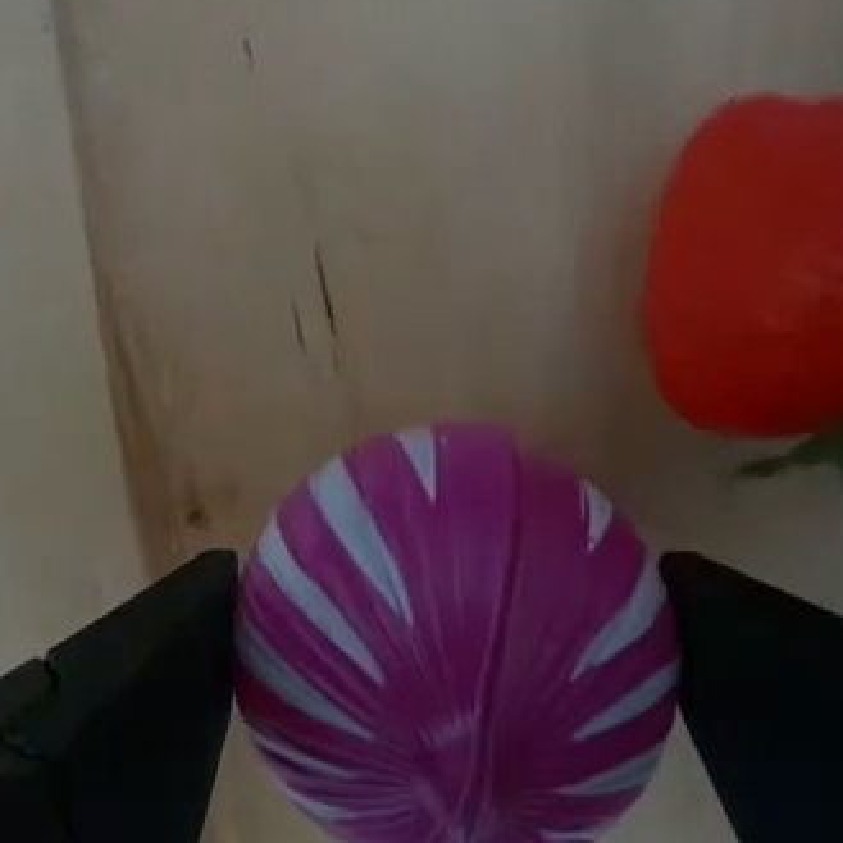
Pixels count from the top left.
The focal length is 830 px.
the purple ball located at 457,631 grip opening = 0.051 meters.
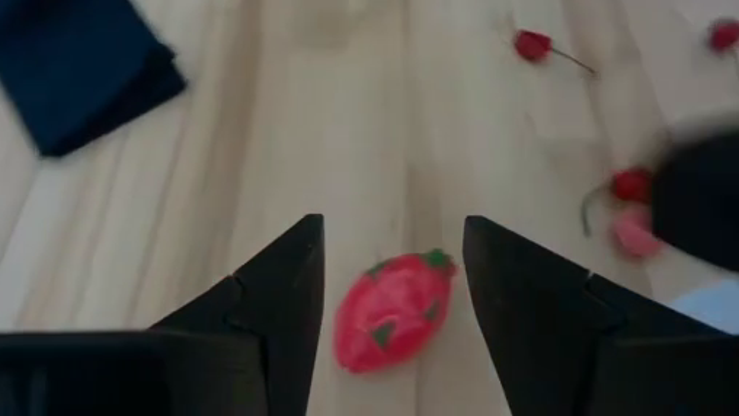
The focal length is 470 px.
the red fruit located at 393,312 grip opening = 0.045 meters.
